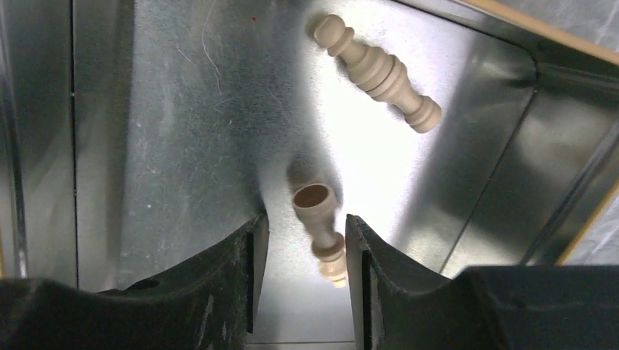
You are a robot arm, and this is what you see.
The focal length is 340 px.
real distance the spot at (608, 193) to the spot at (135, 29) ... 17.1 centimeters
measured distance the spot at (396, 12) to the spot at (195, 194) ... 10.7 centimeters
the spot at (552, 33) range from camera ... 8.2 centimeters
the spot at (396, 12) distance from lens ... 12.3 centimeters
lens-to-spot at (195, 194) distance ... 14.2 centimeters
the spot at (135, 29) depth from viewpoint ... 11.0 centimeters
estimated 3D distance, the spot at (595, 215) to the spot at (552, 33) ... 7.5 centimeters
lens-to-spot at (595, 215) distance ... 11.8 centimeters
